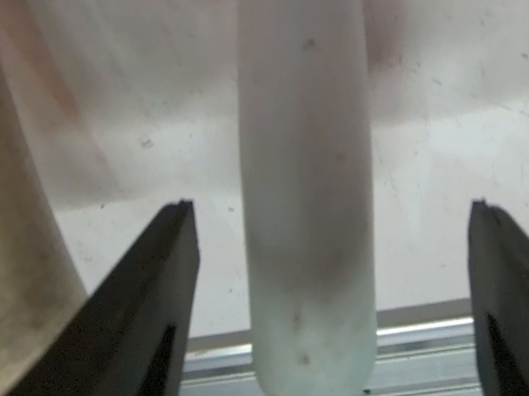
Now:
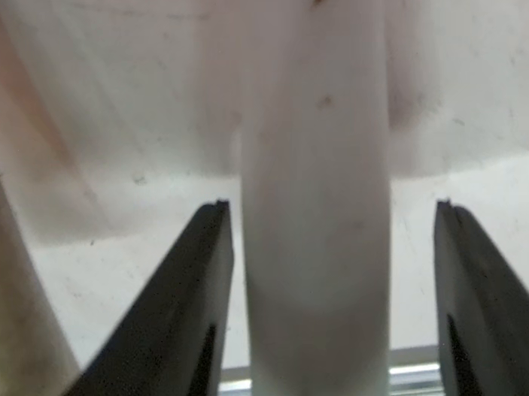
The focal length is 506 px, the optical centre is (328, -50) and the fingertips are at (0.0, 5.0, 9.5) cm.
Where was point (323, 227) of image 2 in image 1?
[308, 157]
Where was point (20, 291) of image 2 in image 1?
[42, 232]
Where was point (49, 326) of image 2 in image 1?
[66, 266]
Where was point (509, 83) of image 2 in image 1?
[480, 43]
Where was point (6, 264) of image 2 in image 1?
[29, 206]
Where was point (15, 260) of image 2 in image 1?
[37, 203]
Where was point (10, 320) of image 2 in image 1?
[34, 255]
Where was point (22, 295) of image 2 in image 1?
[44, 235]
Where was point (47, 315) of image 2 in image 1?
[64, 256]
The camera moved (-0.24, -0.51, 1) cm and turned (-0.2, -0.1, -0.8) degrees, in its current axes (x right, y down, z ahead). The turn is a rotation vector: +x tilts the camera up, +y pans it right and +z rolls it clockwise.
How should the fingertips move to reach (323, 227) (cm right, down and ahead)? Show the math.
Match in image 1: (308, 157)
Lens distortion: small
Without the rotation = (308, 157) rotated by (0.2, 0.1, 0.8) degrees = (306, 155)
Shift in y = 155 - 227 = -72 px
Pixels from centre = 155 - (-50) = 205 px
Depth = (focal length * move down - pixels from centre * move ahead) / shift = (506 * (-0.51) - 205 * 1) / (-72) = (-258.06 - 205) / (-72) = -463.06 / (-72) = 6.4 cm
Right of the camera: about -0.1 cm
Down from the camera: about 3.3 cm
From the fingertips = (right, down, depth) - fingertips = (-0.1, 3.3, 6.4) - (0.0, 5.0, 9.5) = (-0.1, -1.7, -3.1) cm
Between the fingers? no
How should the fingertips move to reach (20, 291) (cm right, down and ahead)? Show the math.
Match in image 1: (42, 232)
Lens distortion: small
Without the rotation = (42, 232) rotated by (0.2, 0.1, 0.8) degrees = (40, 225)
Shift in y = 225 - 291 = -66 px
Pixels from centre = 225 - (-50) = 275 px
Depth = (focal length * move down - pixels from centre * move ahead) / shift = (506 * (-0.51) - 275 * 1) / (-66) = (-258.06 - 275) / (-66) = -533.06 / (-66) = 8.1 cm
Right of the camera: about -4.9 cm
Down from the camera: about 5.1 cm
From the fingertips = (right, down, depth) - fingertips = (-4.9, 5.1, 8.1) - (0.0, 5.0, 9.5) = (-4.9, 0.1, -1.4) cm
Between the fingers? maybe
